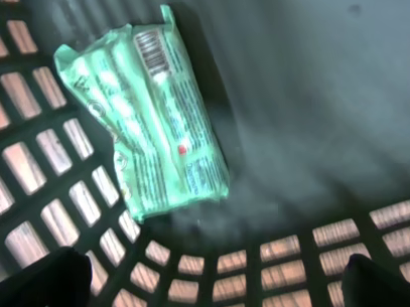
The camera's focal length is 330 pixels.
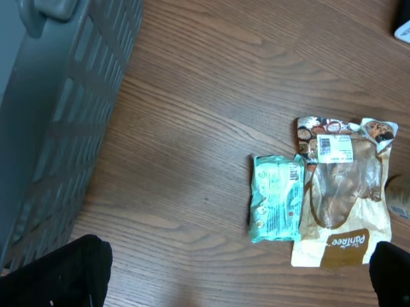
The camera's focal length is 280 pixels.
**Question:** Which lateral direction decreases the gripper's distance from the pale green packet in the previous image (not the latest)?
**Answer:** left

